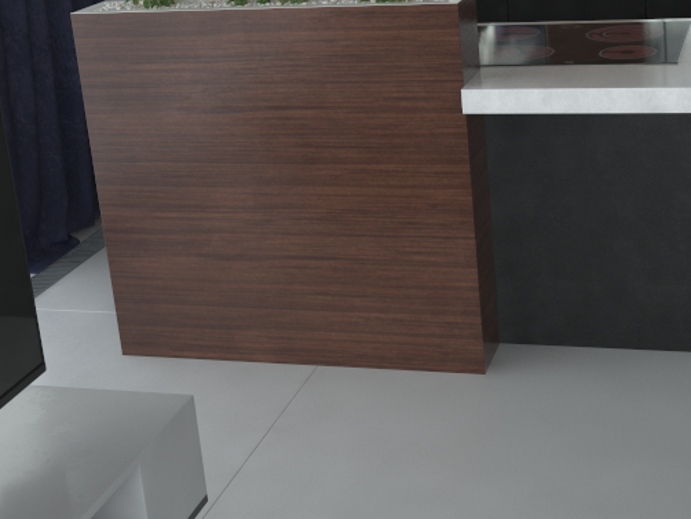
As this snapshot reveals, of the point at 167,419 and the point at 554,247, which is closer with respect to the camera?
the point at 167,419

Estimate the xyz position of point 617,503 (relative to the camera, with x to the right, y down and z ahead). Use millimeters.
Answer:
(565, 501, 2576)

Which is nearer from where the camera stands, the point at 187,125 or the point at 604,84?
the point at 604,84

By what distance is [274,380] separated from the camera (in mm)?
3262

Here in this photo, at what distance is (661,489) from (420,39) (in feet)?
3.77

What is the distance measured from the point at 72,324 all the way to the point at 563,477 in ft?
5.52

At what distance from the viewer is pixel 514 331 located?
3282mm

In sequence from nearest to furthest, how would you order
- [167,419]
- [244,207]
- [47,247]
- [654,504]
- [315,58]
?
[167,419]
[654,504]
[315,58]
[244,207]
[47,247]

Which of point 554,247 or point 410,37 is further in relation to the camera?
point 554,247

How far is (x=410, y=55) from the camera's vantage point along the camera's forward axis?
9.49 feet

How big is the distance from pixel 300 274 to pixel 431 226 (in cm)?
39

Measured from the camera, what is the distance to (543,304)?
127 inches

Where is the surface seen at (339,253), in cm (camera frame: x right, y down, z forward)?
(-1, -2, 316)

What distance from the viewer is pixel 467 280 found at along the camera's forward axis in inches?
121

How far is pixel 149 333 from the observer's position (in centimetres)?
345

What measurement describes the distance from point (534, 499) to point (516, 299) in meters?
0.73

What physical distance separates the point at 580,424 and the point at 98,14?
5.16 feet

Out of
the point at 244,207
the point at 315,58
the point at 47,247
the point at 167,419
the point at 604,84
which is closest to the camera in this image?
the point at 167,419

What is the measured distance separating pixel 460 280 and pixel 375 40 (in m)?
0.64

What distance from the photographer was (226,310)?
3.34 metres

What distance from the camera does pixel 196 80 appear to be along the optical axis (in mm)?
3108

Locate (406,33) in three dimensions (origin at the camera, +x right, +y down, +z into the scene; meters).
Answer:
(0.14, -0.54, 2.87)

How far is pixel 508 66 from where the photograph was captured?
3.02 meters
